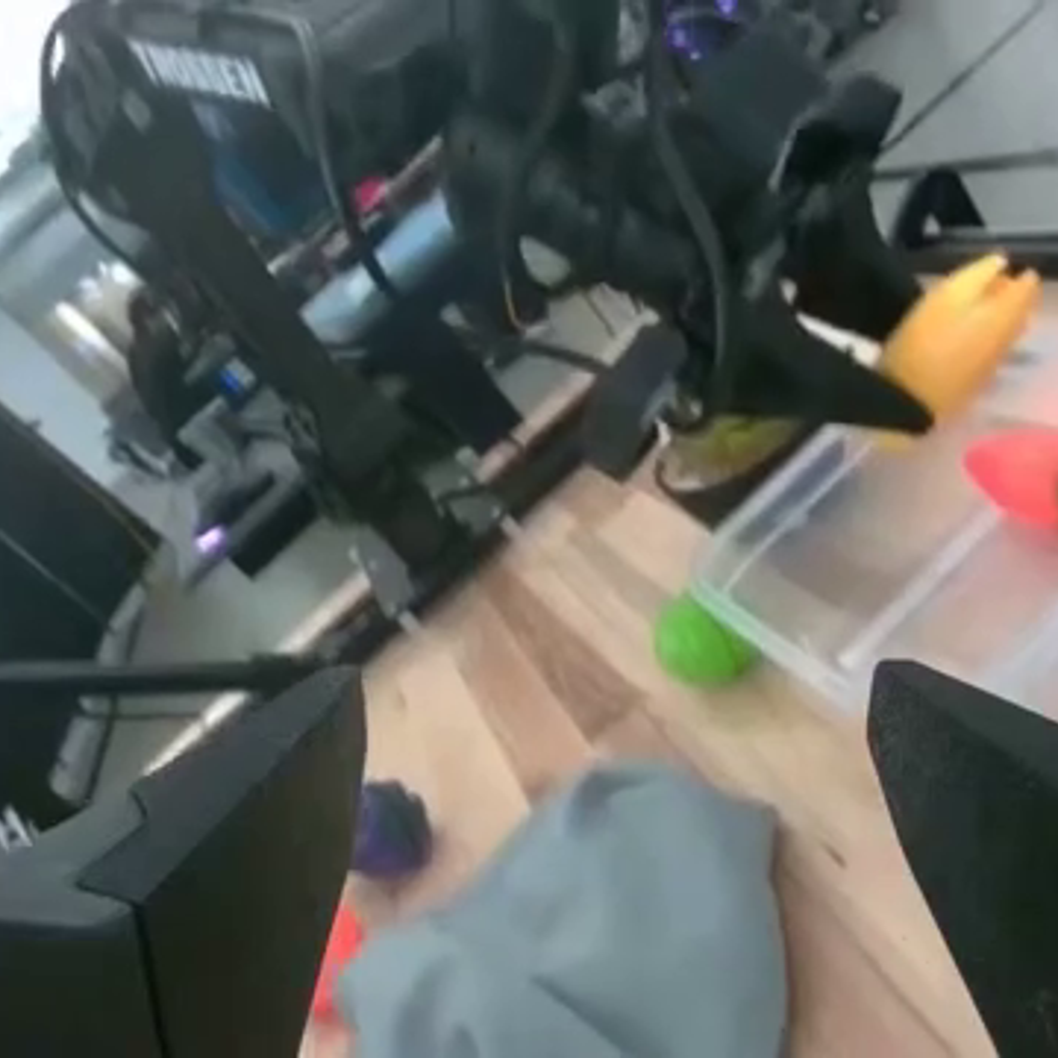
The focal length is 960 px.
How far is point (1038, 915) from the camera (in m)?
0.077
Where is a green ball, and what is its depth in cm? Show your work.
Pixel: (706, 656)
Edge pixels: (658, 616), (735, 680)
Span in pixels = √((735 − 658)² + (680 − 616)²) = 100 px
Real span ≈ 4.7 cm
Distance = focal length × real span ÷ span in pixels = 960 × 4.7 ÷ 100 = 45.1 cm
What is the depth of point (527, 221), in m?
0.360
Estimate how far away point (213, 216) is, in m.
0.581
